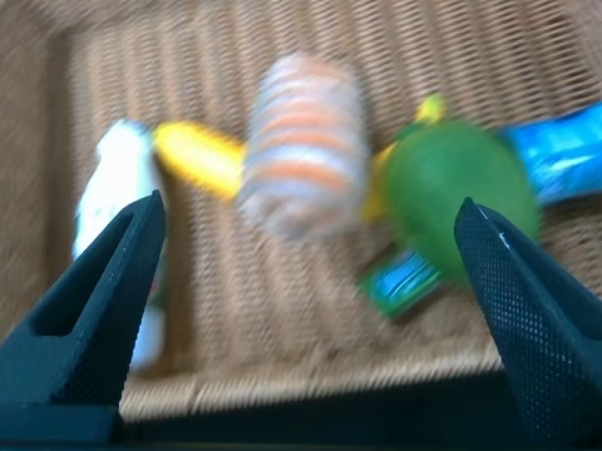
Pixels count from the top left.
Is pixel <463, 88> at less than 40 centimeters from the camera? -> Yep.
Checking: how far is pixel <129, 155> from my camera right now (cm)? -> ~24.8 centimeters.
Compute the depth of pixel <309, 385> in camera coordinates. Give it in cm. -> ~18.1 centimeters.
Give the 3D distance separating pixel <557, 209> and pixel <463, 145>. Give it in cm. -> ~10.1 centimeters.
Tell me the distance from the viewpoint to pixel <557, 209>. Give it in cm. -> ~25.1 centimeters.
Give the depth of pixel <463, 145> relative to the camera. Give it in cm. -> ~19.4 centimeters.
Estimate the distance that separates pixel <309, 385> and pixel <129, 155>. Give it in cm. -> ~17.2 centimeters.
